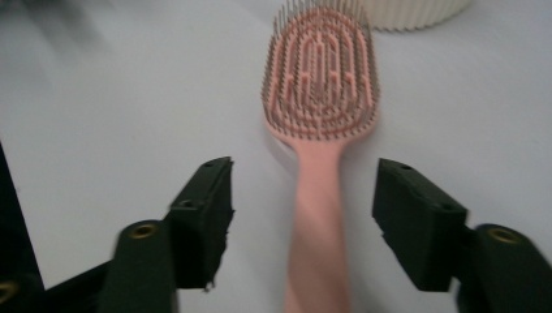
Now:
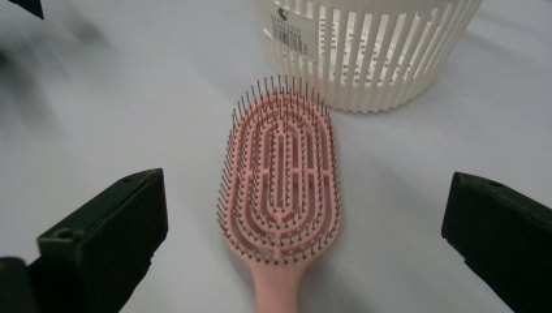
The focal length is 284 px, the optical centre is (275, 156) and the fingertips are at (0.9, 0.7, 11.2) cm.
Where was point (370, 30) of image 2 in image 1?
out of view
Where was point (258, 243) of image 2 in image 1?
[300, 126]
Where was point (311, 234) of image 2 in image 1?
[350, 121]
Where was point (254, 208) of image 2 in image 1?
[295, 102]
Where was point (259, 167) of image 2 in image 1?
[299, 71]
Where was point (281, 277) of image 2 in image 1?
[323, 149]
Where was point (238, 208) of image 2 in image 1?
[279, 102]
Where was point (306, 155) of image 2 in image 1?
[344, 62]
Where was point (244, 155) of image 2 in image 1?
[283, 62]
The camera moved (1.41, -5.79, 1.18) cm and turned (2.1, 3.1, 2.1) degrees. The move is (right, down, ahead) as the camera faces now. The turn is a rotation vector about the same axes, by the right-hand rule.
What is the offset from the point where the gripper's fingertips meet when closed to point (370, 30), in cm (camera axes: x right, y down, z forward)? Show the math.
In image 1: out of view, so can't triangulate
Estimated depth ≈ 14.6 cm
Right of the camera = (x − centre x) × depth / focal length = (370 − 275) × 14.6 / 284 = 4.9 cm
Down from the camera = (y − centre y) × depth / focal length = (30 − 156) × 14.6 / 284 = -6.5 cm
Offset = (right, down, depth) − fingertips = (4.9, -6.5, 14.6) − (0.9, 0.7, 11.2) = (4.0, -7.2, 3.4) cm
Between the fingers? no
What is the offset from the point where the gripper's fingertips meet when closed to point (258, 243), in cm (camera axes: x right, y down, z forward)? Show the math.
In image 1: (300, 126)
Lens distortion: small
Without the rotation = (300, 126) rotated by (-2.1, -3.1, -2.1) degrees = (284, 136)
Parallax in y = 136 − 243 = -107 px
Pixels from centre = 136 − 156 = -20 px
Depth = (focal length × move down − pixels from centre × move ahead) / parallax = (284 × (-5.79) − (-20) × 1.18) / (-107) = (-1644.36 − (-23.6)) / (-107) = -1620.76 / (-107) = 15.1 cm
Right of the camera = (x − centre x) × depth / focal length = (258 − 275) × 15.1 / 284 = -0.9 cm
Down from the camera = (y − centre y) × depth / focal length = (243 − 156) × 15.1 / 284 = 4.6 cm
Offset = (right, down, depth) − fingertips = (-0.9, 4.6, 15.1) − (0.9, 0.7, 11.2) = (-1.8, 3.9, 3.9) cm
Between the fingers? no
